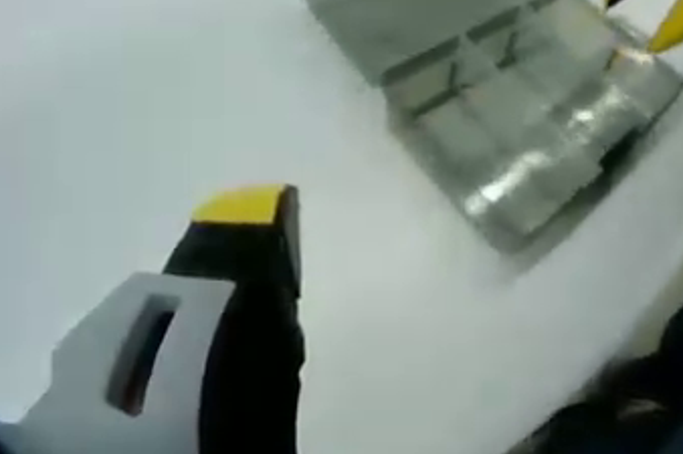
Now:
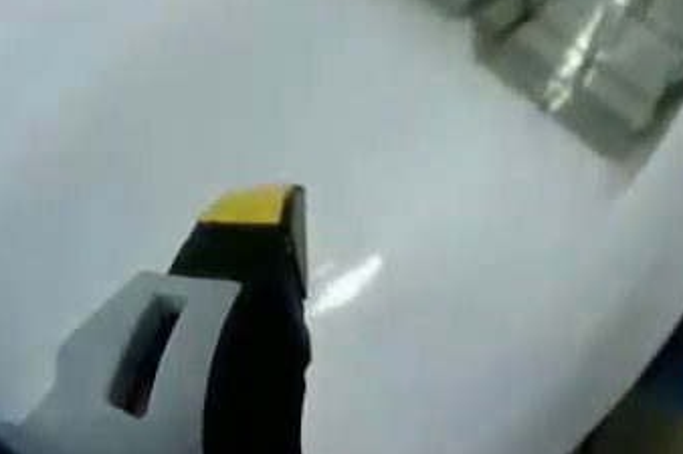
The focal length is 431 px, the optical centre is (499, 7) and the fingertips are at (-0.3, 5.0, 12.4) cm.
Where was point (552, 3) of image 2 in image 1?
[475, 87]
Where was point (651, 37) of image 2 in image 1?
[571, 138]
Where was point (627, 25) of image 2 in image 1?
[550, 121]
